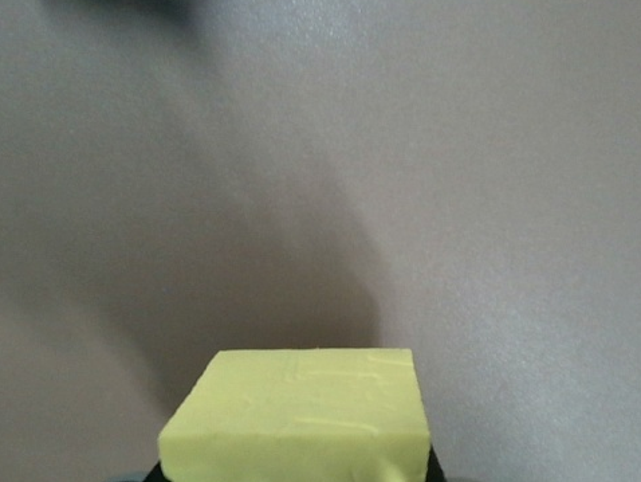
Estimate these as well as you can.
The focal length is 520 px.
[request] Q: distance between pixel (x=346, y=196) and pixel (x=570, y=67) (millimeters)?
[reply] 89 mm
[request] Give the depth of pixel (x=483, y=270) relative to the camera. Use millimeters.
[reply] 187 mm
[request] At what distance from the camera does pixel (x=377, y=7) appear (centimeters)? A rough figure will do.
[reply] 18 cm
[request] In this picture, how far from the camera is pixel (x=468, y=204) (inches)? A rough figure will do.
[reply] 7 in
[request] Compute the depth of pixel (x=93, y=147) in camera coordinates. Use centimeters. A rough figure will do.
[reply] 19 cm
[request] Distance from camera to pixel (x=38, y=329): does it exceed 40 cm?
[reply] nope
